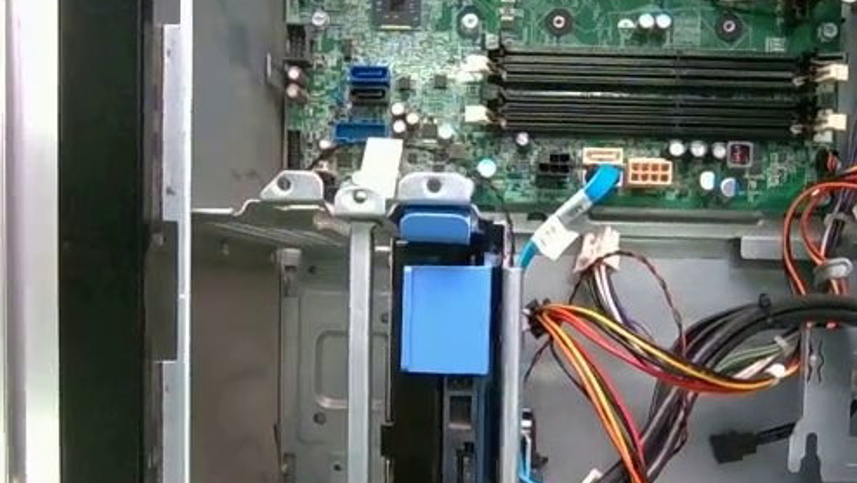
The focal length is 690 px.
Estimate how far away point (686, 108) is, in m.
0.299
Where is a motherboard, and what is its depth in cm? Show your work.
Location: (542, 37)
Endpoints: (287, 52), (838, 52)
Span in pixels = 838 - 287 = 551 px
True span: about 24.3 cm
Depth = focal length * true span / span in pixels = 690 * 24.3 / 551 = 30.4 cm
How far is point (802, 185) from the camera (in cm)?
30.6
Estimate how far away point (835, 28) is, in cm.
30.1
